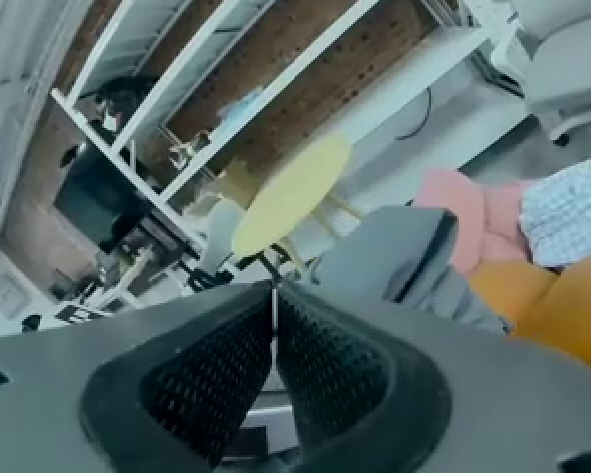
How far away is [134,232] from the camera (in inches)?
119.01

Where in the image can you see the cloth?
[410,252]

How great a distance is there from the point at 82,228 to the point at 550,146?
3600 millimetres

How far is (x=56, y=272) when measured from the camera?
349.6 cm

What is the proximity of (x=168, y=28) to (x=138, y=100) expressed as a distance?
701 mm

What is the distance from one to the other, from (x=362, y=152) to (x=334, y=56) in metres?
0.747

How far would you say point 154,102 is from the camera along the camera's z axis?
145.9 cm

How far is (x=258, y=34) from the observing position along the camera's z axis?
1.732 meters

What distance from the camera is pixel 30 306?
4676 millimetres

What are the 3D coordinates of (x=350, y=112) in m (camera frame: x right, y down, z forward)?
(0.347, -0.741, 1.721)

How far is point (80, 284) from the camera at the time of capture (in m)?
3.887

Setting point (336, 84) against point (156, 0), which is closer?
point (156, 0)

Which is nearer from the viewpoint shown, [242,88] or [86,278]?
[242,88]

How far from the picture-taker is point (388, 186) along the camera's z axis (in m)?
1.808

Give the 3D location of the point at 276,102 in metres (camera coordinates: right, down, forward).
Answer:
(-0.134, -0.959, 2.028)

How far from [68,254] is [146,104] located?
354.2 cm

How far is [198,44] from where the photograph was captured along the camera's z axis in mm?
1218

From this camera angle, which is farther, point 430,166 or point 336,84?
point 336,84
